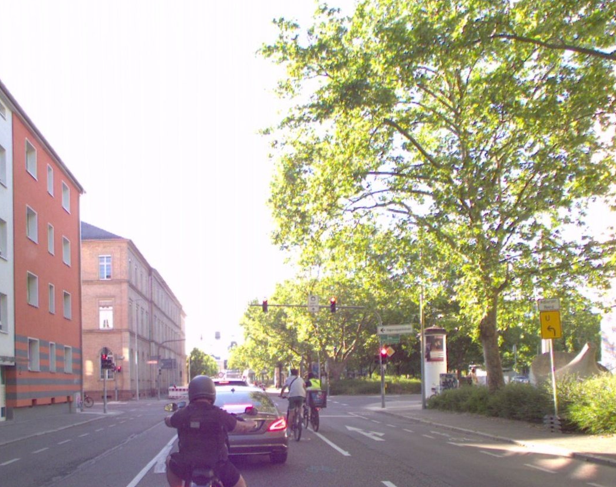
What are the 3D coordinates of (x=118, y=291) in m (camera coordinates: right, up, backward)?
(-16.14, -3.85, -47.21)

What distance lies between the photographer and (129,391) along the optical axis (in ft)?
149

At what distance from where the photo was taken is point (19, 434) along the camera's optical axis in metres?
15.6

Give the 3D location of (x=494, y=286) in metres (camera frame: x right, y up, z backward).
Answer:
(6.60, -1.70, -22.09)

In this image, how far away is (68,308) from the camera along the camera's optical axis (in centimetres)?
2845

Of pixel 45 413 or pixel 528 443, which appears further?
pixel 45 413

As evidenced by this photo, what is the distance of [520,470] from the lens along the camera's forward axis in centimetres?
959

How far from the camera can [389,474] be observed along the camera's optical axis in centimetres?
878

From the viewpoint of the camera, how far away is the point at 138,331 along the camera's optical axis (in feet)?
170

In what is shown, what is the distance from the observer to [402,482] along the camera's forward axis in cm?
805

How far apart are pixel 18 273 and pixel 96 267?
1049 inches

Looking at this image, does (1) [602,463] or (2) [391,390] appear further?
(2) [391,390]

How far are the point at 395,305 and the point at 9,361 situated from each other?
37.2 metres

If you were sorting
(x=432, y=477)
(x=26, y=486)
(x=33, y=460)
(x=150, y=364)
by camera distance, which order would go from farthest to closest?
(x=150, y=364)
(x=33, y=460)
(x=432, y=477)
(x=26, y=486)

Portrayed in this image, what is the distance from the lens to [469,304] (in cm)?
2143

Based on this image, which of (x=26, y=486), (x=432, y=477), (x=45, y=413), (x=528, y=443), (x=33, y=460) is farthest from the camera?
(x=45, y=413)

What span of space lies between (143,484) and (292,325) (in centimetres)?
5324

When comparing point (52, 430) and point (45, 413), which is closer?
point (52, 430)

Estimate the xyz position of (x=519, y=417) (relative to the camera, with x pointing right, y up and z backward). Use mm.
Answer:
(6559, -5439, -18377)

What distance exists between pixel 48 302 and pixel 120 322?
22.4 meters

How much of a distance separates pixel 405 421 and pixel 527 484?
13.4 meters

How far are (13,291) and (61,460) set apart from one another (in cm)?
1240

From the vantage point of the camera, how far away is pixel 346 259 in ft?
82.7
